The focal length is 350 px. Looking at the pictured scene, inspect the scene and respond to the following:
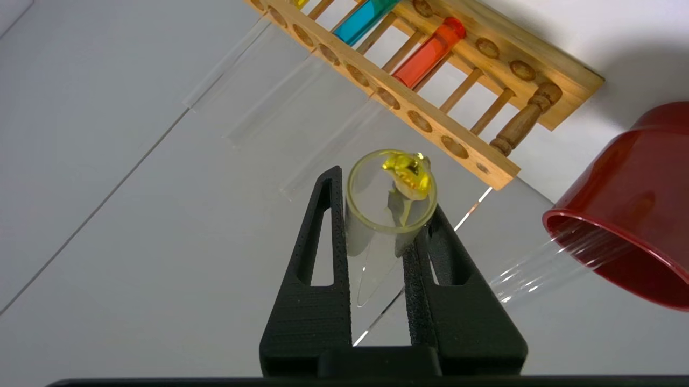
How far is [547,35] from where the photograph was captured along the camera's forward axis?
218 mm

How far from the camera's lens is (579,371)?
37.8cm

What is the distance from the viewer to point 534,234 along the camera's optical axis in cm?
40.9

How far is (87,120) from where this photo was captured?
0.53 m

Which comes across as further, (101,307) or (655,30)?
(101,307)

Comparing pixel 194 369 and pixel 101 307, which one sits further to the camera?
pixel 101 307

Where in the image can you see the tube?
(390, 195)

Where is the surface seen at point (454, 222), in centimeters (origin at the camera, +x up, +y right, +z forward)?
(-3.8, 13.9, 42.7)

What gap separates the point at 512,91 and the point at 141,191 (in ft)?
1.60

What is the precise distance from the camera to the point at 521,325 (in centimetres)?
39.5

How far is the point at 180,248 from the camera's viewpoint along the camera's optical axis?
47.8cm

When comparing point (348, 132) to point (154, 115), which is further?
point (154, 115)

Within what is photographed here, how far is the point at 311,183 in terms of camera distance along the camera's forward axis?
462 mm

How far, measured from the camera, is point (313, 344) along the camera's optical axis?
69 mm

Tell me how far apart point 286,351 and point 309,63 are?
0.48 metres

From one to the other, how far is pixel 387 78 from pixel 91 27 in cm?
57.2

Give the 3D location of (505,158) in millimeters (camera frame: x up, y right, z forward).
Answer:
(20, 101, 213)

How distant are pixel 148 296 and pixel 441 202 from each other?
412 millimetres
